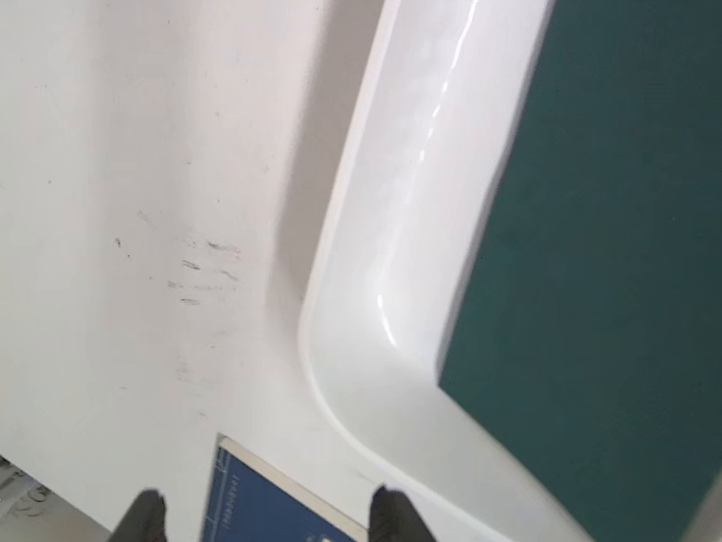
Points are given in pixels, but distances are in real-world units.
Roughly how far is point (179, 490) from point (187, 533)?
0.129ft

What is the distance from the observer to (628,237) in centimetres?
20.5

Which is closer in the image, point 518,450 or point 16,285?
point 518,450

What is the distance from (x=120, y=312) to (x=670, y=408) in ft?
1.085

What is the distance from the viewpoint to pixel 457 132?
0.808 feet

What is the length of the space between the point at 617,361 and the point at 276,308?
17.8 cm

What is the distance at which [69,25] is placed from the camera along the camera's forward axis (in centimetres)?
30.6

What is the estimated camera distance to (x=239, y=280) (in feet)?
1.065

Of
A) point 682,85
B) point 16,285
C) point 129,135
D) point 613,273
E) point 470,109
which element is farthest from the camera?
point 16,285

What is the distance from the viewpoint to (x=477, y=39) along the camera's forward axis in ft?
0.755

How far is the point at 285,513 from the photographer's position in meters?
0.365

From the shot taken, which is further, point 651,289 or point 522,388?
point 522,388

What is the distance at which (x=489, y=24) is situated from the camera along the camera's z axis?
0.741 feet

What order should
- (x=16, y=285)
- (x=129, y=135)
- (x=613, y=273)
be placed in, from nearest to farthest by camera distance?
(x=613, y=273) → (x=129, y=135) → (x=16, y=285)

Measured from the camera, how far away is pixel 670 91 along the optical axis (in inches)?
7.37

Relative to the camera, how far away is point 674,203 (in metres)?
0.192

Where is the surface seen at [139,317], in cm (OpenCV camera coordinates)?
(-16.2, 3.1, 37.1)

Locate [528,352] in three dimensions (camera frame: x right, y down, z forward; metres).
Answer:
(0.068, 0.031, 0.245)

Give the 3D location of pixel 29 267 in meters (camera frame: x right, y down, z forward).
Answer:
(-0.272, -0.003, 0.401)

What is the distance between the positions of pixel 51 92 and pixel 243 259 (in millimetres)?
179

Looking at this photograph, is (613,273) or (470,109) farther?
(470,109)

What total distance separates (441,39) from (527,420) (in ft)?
0.518

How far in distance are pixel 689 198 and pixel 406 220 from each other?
0.382ft
